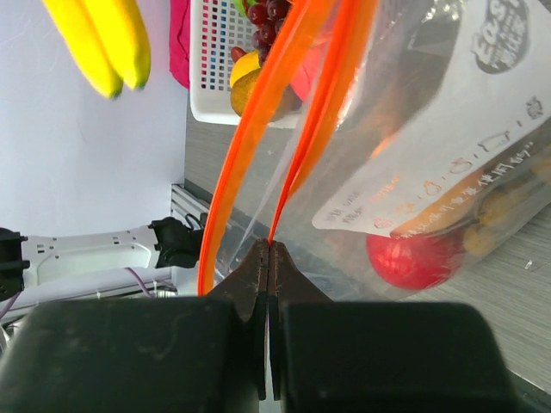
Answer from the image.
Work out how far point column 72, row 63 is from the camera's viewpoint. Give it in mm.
718
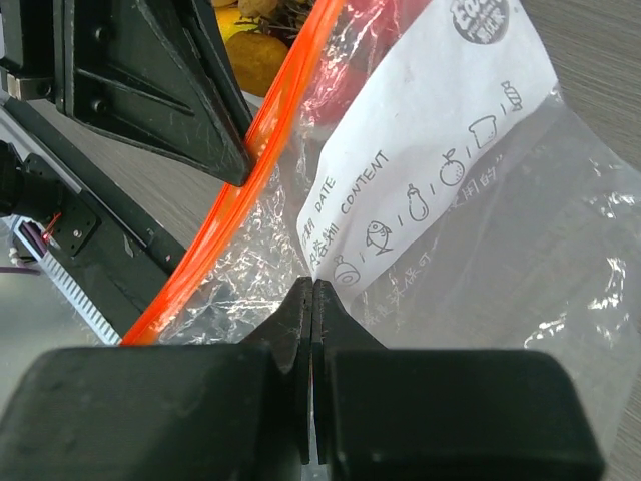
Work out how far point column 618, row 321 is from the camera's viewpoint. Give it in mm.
343
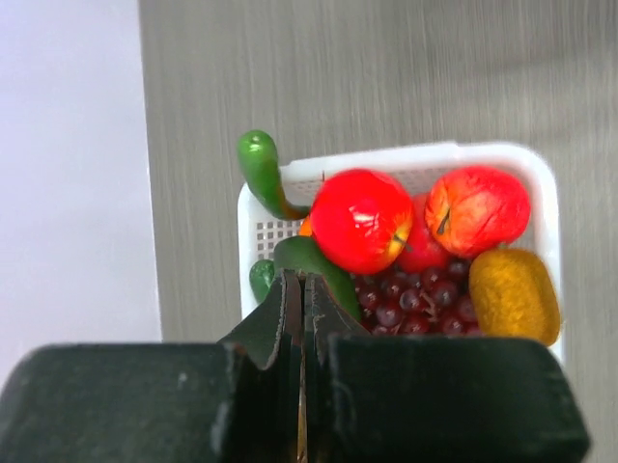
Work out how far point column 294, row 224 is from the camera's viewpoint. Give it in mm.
395
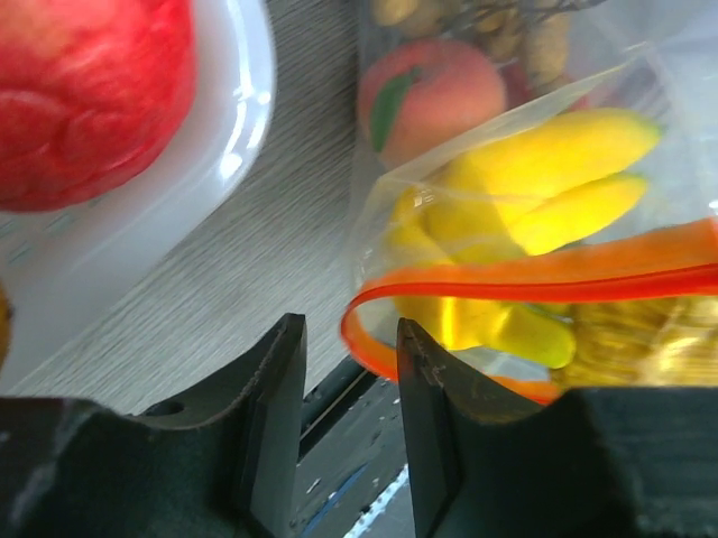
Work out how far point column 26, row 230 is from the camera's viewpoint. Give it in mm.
84
